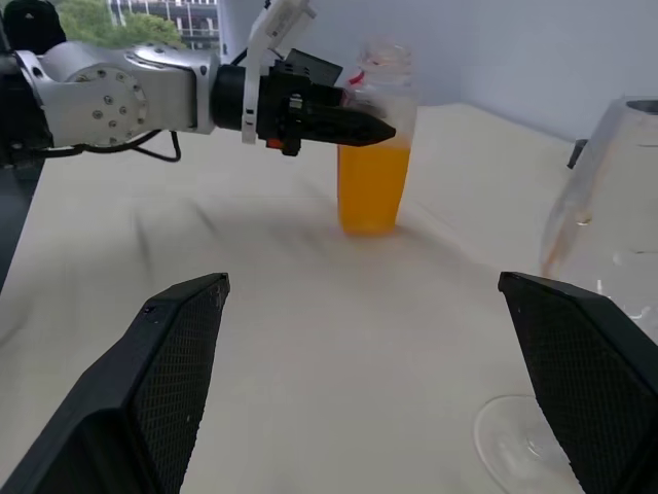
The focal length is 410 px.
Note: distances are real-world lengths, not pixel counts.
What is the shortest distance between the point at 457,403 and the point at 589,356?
182mm

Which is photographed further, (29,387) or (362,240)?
(362,240)

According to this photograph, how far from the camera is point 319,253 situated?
36.3 cm

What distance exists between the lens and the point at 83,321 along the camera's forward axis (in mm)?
285

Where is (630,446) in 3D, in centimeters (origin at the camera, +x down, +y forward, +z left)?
(3.0, 6.0, -4.7)

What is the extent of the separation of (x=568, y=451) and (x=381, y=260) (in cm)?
28.4

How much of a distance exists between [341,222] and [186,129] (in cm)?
16.9

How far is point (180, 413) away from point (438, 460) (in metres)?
0.178

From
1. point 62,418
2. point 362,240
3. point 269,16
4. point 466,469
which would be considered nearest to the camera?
point 62,418

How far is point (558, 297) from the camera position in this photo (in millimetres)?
78

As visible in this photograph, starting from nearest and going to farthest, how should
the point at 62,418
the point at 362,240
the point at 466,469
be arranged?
the point at 62,418 → the point at 466,469 → the point at 362,240

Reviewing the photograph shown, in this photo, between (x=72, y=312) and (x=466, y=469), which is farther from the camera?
(x=72, y=312)

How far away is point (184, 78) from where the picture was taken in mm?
293

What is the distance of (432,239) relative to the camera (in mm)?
390

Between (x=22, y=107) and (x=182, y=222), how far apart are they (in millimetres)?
167

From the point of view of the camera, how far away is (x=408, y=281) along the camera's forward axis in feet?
1.095

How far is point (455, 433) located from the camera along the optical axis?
0.218 m

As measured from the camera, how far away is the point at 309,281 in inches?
12.97

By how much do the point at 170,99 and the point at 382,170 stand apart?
182 millimetres

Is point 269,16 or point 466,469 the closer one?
point 466,469

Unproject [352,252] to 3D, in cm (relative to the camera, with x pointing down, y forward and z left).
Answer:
(0.5, 36.6, -2.8)

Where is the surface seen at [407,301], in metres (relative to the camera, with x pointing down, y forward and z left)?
(0.042, 0.313, -0.067)

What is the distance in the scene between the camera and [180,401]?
0.233 feet
